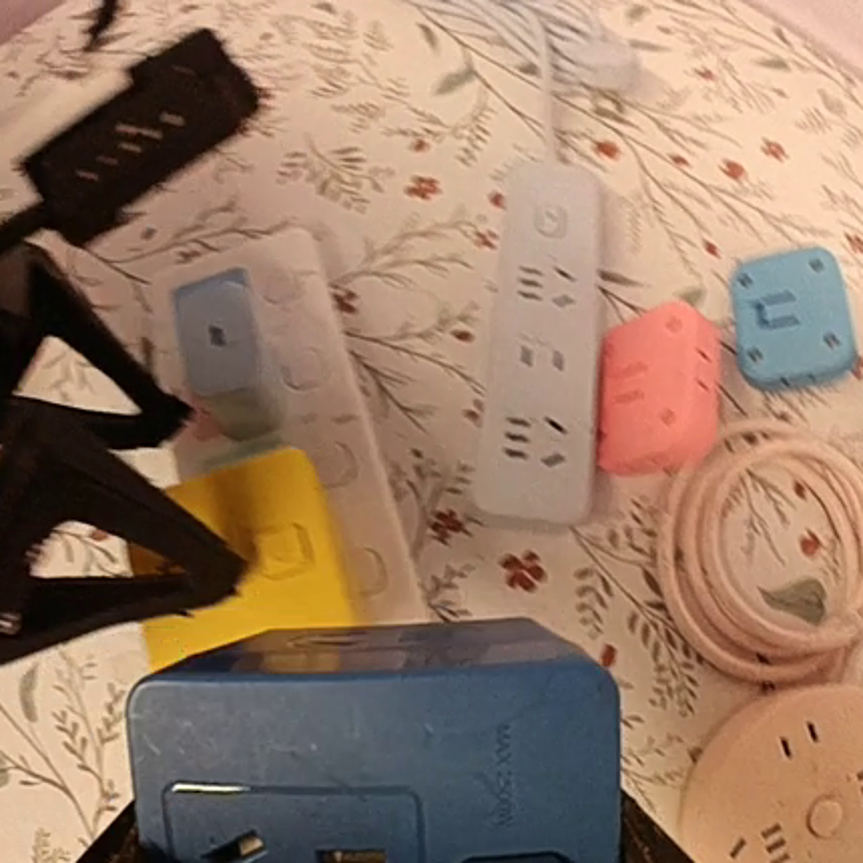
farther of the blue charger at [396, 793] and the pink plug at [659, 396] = the pink plug
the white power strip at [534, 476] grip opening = 4 cm
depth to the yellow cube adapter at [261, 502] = 19 cm
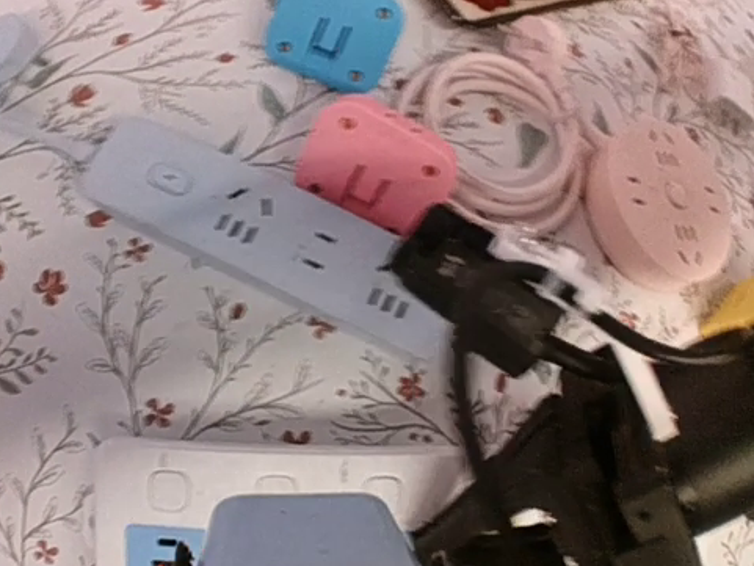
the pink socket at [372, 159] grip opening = 6 cm
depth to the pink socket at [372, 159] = 22 cm
